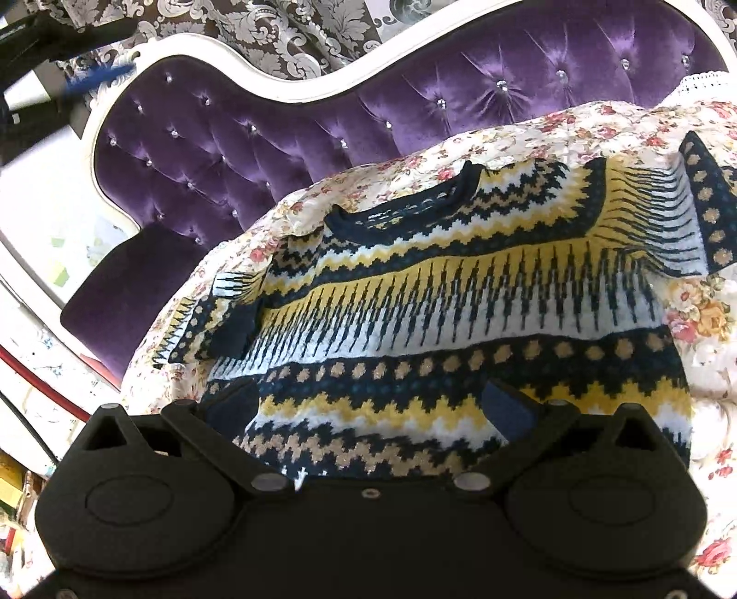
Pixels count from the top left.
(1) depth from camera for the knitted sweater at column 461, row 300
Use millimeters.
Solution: 215 mm
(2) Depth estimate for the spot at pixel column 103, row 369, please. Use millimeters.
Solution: 699 mm
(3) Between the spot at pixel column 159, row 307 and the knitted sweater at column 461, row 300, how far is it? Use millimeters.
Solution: 621 mm
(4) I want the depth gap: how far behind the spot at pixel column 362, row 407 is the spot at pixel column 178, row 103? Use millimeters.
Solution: 323 mm
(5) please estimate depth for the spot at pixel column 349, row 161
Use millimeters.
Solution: 547 mm
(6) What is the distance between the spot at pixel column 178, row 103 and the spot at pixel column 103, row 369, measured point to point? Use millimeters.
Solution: 686 mm
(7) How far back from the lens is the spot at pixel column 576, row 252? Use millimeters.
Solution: 187 mm
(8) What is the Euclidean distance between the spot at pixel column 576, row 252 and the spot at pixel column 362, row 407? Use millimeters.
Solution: 163 mm
